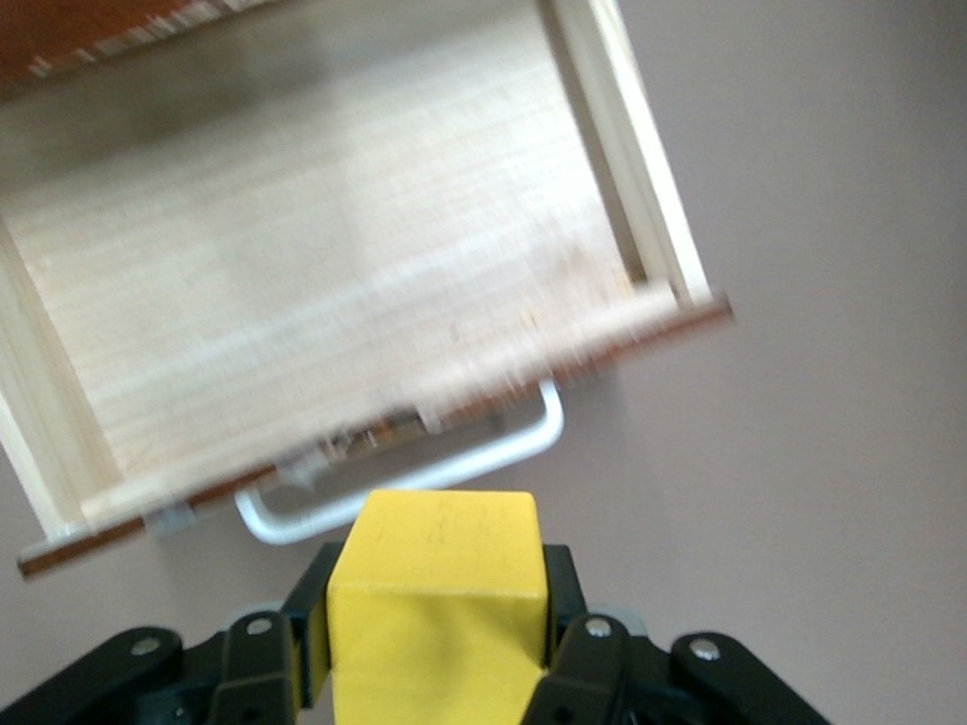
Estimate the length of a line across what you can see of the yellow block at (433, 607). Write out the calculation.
Actual span ≈ 4.8 cm
Edges: (328, 607), (546, 607)
Apparent span = 546 − 328 = 218 px
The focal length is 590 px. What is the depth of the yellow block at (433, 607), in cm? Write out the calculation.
Depth = focal length × actual span / apparent span = 590 × 4.8 / 218 = 13.0 cm
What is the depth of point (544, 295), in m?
0.31
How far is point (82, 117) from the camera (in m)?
0.29
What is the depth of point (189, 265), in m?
0.30
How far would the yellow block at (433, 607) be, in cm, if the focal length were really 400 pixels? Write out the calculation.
Depth = focal length × actual span / apparent span = 400 × 4.8 / 218 = 8.8 cm
